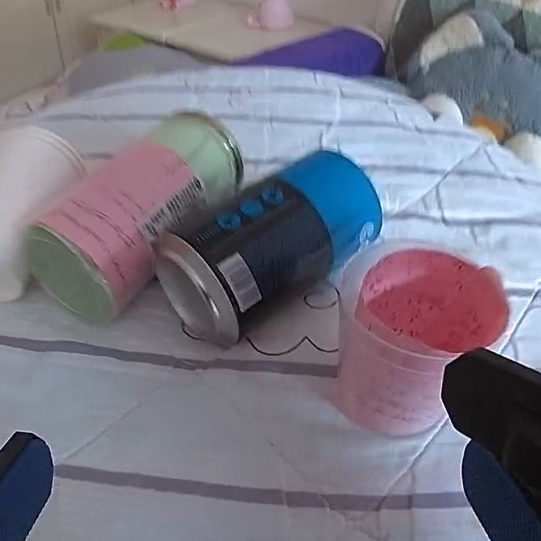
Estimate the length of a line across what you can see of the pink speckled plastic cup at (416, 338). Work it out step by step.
Actual size ≈ 8.5 cm
Edges: (381, 433), (449, 251)
Apparent size = √((449 - 381)² + (433 - 251)²) = 194 px
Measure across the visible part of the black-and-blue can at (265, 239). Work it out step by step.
Actual size ≈ 5.9 cm
Edges: (235, 195), (303, 292)
Apparent size = √((303 - 235)² + (292 - 195)²) = 118 px
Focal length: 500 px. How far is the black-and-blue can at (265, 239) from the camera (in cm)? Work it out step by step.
Depth = focal length × actual size / apparent size = 500 × 5.9 / 118 = 25.0 cm
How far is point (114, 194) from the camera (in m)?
0.248
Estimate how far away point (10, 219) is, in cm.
25.6
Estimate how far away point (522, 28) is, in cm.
79.0
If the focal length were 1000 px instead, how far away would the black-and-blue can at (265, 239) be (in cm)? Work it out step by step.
Depth = focal length × actual size / apparent size = 1000 × 5.9 / 118 = 50.0 cm
